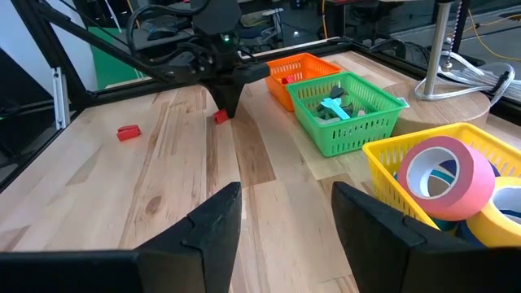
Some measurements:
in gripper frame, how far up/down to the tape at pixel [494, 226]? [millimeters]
57 mm down.
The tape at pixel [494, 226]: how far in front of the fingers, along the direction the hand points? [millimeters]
Around 50 mm.
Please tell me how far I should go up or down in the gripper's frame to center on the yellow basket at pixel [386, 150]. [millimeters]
41 mm down.
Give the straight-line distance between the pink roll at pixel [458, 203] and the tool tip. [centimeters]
Around 14.0 cm.
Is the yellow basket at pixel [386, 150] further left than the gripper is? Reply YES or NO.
NO.
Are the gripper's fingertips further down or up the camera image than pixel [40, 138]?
Down.
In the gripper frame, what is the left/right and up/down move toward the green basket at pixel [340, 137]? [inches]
3.1 in to the right, then 1.8 in down.
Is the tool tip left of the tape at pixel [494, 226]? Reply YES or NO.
YES.
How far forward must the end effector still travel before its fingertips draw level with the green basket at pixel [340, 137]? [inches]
Around 8.3 in.
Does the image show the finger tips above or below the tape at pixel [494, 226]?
Above.
